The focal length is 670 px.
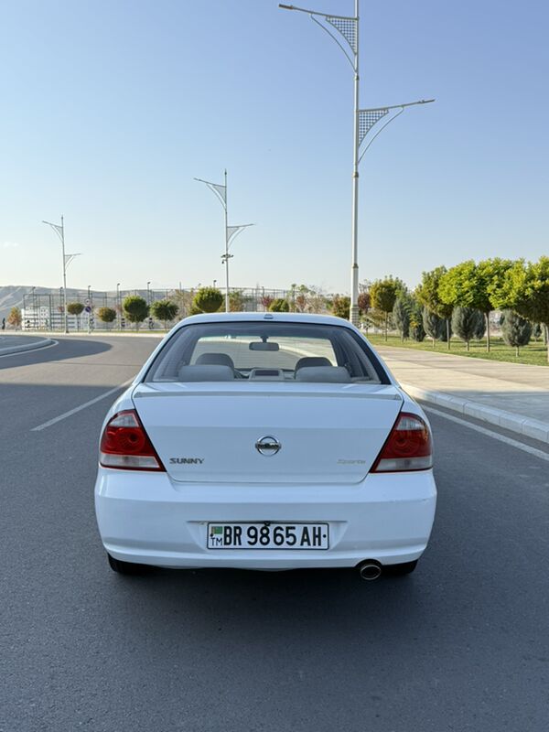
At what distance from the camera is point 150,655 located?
279cm

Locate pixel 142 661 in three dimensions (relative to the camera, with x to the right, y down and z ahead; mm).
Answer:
(-541, 1208, 2744)

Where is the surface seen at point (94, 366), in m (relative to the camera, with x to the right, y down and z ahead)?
(-5.17, 0.01, 19.25)

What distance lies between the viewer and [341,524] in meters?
2.89

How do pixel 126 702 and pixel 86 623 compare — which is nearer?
pixel 126 702

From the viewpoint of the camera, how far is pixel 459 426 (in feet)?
28.4

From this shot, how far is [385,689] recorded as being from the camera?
99.8 inches

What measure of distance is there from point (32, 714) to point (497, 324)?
69.5 meters

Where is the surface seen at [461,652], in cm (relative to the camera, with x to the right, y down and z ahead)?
(79, 121, 284)

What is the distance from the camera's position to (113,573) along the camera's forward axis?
370 centimetres

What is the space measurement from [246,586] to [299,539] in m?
0.86

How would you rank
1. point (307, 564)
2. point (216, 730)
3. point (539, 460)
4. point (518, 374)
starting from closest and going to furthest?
1. point (216, 730)
2. point (307, 564)
3. point (539, 460)
4. point (518, 374)

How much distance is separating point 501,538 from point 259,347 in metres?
2.03

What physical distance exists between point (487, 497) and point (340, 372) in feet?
7.09

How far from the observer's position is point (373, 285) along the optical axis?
1748 inches

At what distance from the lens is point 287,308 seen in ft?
217

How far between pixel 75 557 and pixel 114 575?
0.37 meters

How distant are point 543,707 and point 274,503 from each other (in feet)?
4.10

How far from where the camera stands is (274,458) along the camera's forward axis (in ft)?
9.59

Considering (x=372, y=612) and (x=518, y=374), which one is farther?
(x=518, y=374)

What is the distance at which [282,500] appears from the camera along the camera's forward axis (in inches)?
113

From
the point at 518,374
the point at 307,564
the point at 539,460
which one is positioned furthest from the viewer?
the point at 518,374

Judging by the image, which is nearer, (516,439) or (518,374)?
(516,439)
